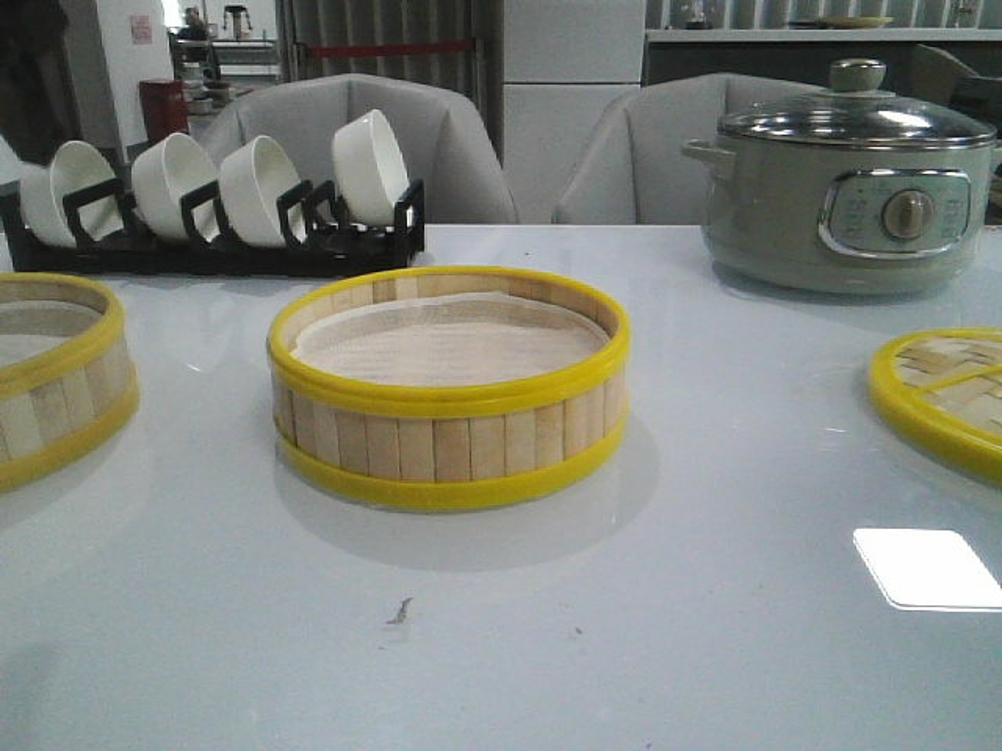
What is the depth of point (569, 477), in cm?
42.0
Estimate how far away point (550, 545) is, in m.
0.38
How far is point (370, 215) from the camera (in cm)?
74.4
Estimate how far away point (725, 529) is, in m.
0.39
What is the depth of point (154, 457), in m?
0.46
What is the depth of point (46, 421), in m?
0.42
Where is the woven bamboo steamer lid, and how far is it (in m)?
(941, 387), 0.474 m
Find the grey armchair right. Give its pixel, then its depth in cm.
(636, 160), 108.0 cm
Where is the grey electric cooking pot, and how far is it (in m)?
(855, 188), 0.628 m
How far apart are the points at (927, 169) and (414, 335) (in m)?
0.44
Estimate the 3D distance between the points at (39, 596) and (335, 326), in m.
0.25
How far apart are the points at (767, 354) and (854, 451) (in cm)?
15.0
